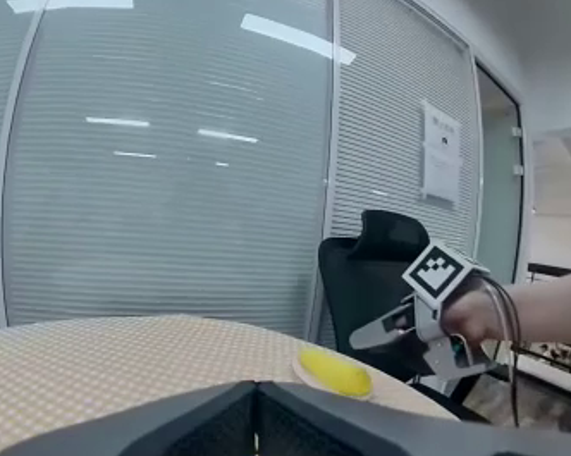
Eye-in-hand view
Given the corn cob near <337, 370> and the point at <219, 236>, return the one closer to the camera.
corn cob near <337, 370>
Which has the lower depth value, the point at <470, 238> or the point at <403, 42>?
point at <403, 42>
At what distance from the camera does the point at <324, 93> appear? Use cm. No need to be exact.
95
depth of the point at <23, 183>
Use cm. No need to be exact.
53
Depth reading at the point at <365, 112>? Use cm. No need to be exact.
104
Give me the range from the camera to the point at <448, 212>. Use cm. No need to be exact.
129
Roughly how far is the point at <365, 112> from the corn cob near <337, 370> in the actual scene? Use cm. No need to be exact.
98
